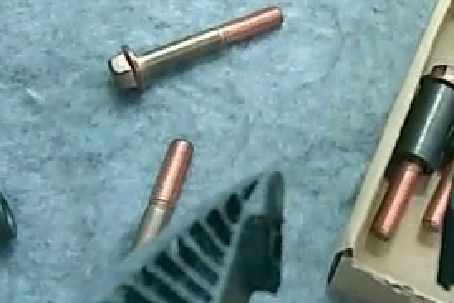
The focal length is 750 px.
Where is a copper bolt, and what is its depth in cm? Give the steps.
Pixel: (133, 68)
Edge pixels: (112, 73), (279, 27)
Span in the image = √((279 − 112)² + (73 − 27)²) = 173 px
Real span ≈ 7.5 cm
Distance from the camera = focal length × real span ÷ span in the image = 750 × 7.5 ÷ 173 = 32.5 cm
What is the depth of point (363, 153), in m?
0.30
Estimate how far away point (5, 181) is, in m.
0.28
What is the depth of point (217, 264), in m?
0.11
